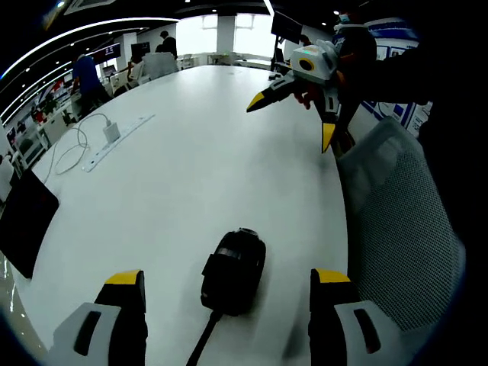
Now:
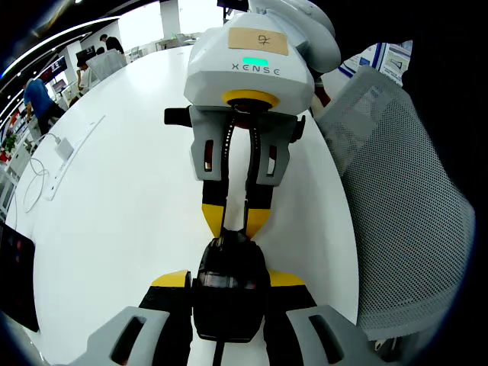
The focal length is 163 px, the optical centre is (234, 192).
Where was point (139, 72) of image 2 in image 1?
[190, 81]
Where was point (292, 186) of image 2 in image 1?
[303, 212]
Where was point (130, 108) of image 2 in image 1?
[180, 115]
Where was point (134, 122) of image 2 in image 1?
[183, 128]
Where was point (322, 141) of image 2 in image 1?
[339, 180]
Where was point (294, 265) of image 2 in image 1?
[290, 273]
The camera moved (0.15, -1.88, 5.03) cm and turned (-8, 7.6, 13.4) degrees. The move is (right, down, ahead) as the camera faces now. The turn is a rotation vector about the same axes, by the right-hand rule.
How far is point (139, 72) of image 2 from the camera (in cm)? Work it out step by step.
In image 1: (190, 81)
Lens distortion: too large to triangulate
Depth by eye ≈ 57.4 cm
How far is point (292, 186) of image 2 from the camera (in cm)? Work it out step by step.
In image 1: (303, 212)
Lens distortion: too large to triangulate
Depth by eye ≈ 21.7 cm
